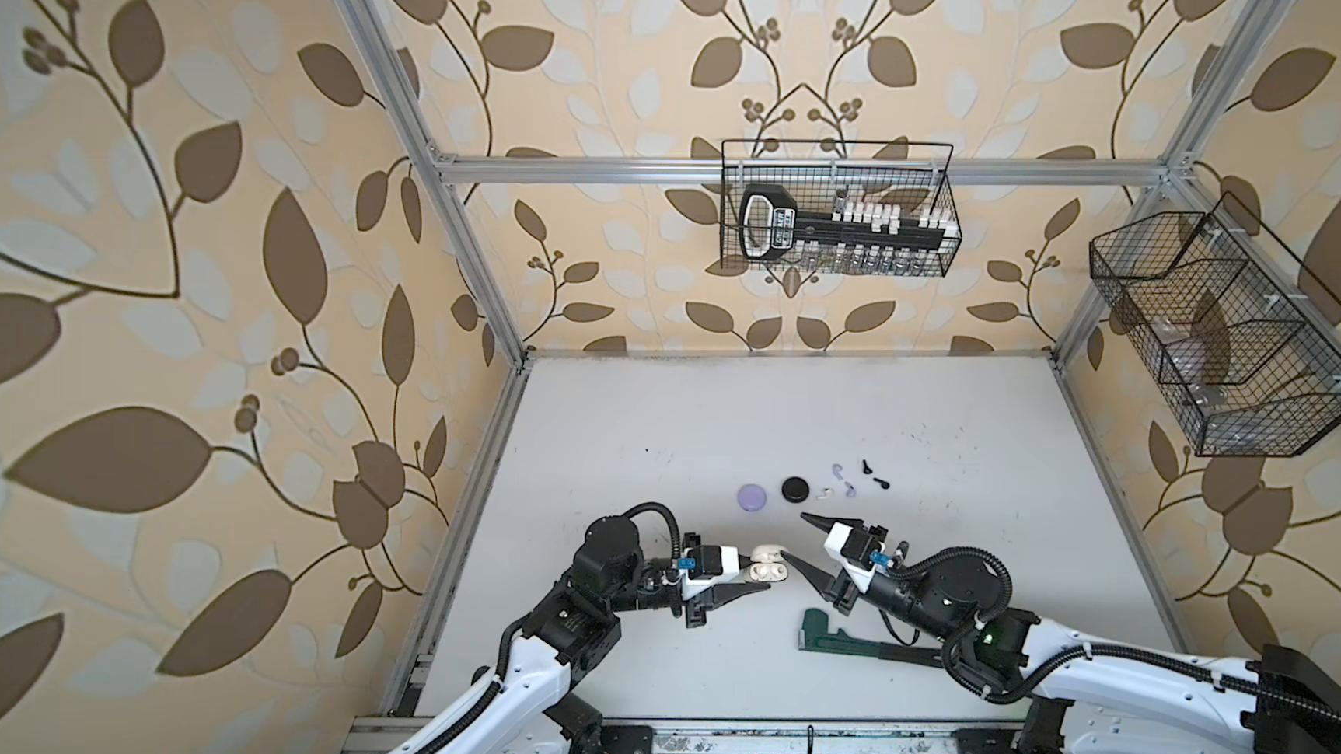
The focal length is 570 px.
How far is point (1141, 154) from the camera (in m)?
0.92
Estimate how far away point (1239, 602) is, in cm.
81.2
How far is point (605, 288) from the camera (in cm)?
113.1
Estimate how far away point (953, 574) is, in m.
0.56
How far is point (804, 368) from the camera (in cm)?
122.5
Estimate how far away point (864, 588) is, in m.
0.63
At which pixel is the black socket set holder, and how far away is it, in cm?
(853, 235), 84.4 cm
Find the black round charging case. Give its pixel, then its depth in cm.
(795, 490), 100.6 cm
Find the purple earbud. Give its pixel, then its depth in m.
(838, 467), 1.042 m
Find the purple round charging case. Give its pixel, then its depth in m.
(750, 497), 1.004 m
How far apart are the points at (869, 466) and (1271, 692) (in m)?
0.65
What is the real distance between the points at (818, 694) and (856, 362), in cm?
65.6
